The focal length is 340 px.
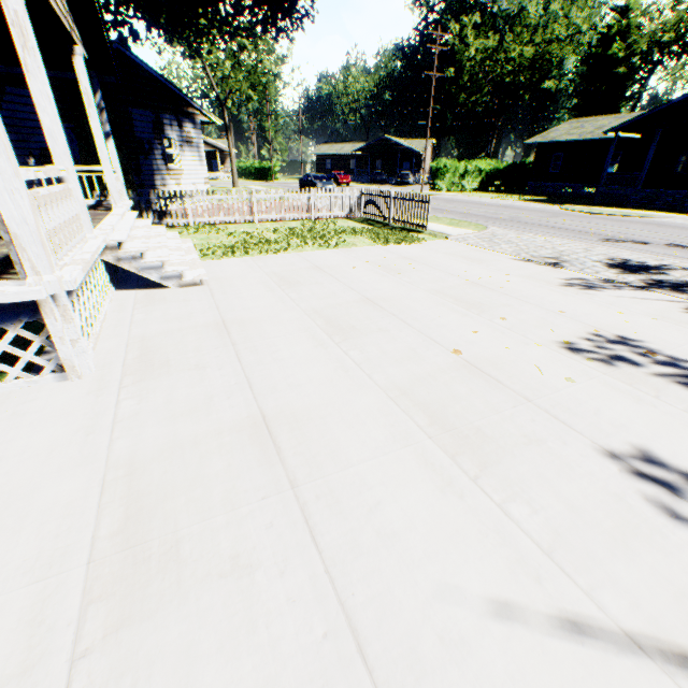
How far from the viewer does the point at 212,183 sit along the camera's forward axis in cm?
4875

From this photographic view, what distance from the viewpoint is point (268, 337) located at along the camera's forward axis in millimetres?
4766

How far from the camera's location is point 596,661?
5.41ft

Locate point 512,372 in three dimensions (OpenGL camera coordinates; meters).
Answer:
(1.95, -0.33, -4.00)

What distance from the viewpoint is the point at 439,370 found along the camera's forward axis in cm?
402

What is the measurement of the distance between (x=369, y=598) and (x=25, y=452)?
116 inches

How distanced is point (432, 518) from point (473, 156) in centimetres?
7957

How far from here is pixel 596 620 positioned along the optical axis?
1.80 meters

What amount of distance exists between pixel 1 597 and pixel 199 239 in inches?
426

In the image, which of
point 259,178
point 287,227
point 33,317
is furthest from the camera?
point 259,178

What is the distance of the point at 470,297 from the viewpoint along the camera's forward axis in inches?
250

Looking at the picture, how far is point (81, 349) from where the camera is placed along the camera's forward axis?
3.74 m

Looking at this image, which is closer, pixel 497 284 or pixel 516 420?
pixel 516 420

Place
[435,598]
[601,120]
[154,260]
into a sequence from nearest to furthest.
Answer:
[435,598] < [154,260] < [601,120]

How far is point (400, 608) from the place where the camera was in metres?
1.84

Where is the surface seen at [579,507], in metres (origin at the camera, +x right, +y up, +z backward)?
(1.65, -1.14, -2.40)

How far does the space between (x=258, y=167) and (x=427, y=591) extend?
222ft

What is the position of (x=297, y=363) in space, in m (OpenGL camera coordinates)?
(-0.56, -0.24, -4.12)

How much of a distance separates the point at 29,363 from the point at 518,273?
875 cm

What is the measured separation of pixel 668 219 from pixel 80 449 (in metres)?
23.5

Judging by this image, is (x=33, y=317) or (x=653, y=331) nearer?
(x=33, y=317)

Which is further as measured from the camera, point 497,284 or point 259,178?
point 259,178

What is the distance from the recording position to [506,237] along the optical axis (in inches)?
463
